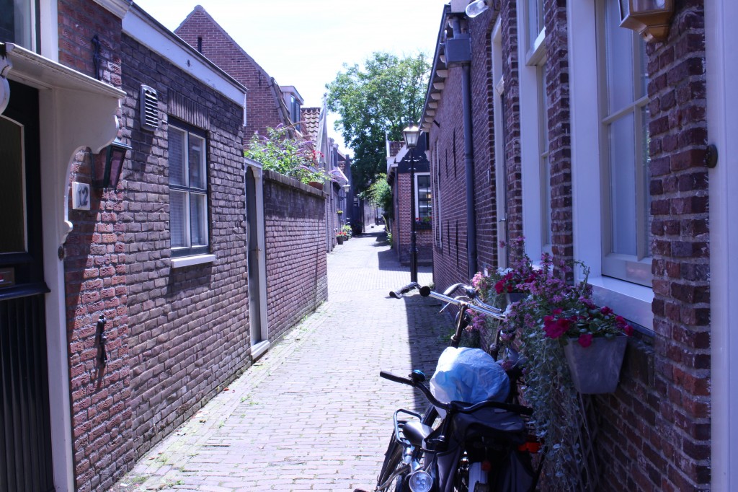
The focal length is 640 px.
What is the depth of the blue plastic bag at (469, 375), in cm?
315.8
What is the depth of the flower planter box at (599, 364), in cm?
273.4
